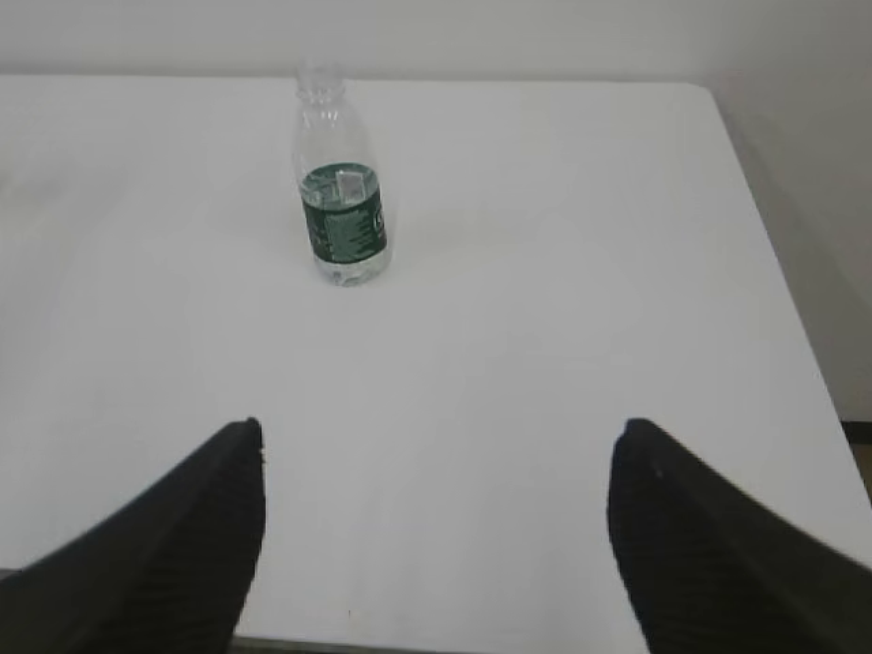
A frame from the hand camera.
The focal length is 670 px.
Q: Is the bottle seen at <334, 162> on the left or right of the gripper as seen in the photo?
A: Left.
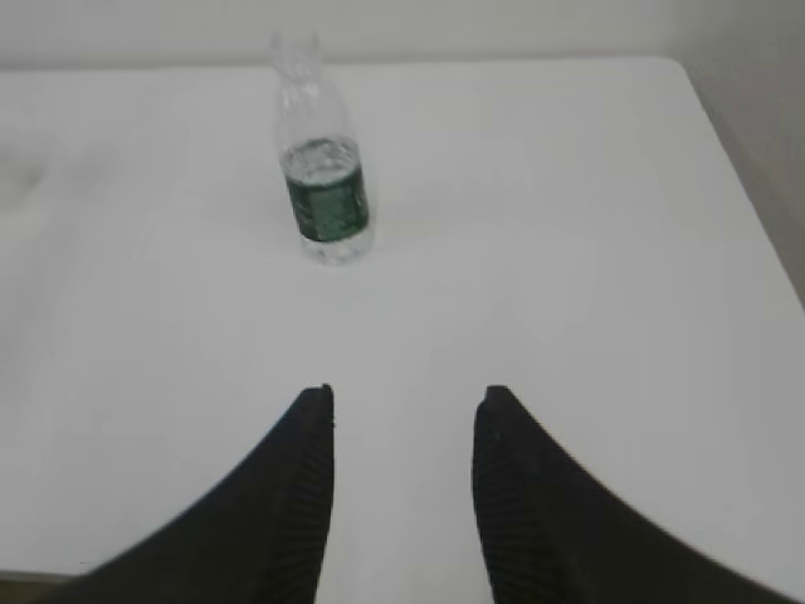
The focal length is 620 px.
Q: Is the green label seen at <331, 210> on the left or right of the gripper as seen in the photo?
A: Left.
